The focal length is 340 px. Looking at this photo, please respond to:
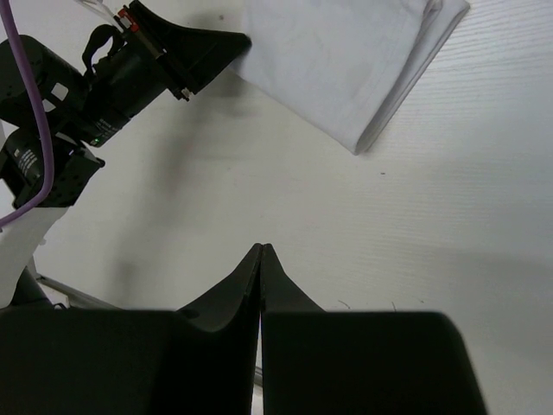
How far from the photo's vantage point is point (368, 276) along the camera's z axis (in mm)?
378

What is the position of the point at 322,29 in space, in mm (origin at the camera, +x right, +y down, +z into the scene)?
(47, -186, 341)

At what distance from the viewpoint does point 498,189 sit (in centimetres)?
29.1

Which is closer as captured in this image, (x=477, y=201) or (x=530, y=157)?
(x=530, y=157)

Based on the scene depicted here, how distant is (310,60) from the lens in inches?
13.98

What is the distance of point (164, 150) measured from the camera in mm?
512

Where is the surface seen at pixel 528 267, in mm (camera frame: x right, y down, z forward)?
(220, 48, 293)

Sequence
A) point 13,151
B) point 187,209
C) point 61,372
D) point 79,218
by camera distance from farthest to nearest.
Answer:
point 79,218
point 187,209
point 13,151
point 61,372

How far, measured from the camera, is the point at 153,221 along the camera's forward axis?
56.8 centimetres

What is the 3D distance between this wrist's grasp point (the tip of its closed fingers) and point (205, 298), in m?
0.064

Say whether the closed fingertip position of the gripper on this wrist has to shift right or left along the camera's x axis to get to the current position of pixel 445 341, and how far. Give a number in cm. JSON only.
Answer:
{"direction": "right", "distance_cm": 2.2}

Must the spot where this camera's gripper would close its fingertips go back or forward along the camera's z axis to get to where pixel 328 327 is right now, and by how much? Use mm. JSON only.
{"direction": "back", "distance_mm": 117}

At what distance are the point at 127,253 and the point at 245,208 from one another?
0.315 m

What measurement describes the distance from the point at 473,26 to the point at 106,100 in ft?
1.132

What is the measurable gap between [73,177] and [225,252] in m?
0.216

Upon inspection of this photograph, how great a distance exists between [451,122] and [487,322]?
19.3 cm

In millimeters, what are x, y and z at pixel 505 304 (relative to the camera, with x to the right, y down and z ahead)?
(211, 85, 309)

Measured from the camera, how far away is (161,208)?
0.549 metres

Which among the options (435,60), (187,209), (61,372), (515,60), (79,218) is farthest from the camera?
(79,218)

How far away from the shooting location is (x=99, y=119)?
0.350 metres

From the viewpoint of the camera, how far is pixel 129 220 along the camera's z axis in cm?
60.8

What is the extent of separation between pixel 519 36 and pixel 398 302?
26.2 cm

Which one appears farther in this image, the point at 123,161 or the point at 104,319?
the point at 123,161

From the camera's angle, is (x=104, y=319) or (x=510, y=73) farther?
(x=510, y=73)

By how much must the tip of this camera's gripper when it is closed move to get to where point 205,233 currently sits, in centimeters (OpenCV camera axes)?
(-10.0, 1.4, 35.6)

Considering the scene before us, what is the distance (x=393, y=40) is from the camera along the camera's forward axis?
0.299 meters

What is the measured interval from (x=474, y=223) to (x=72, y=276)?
834mm
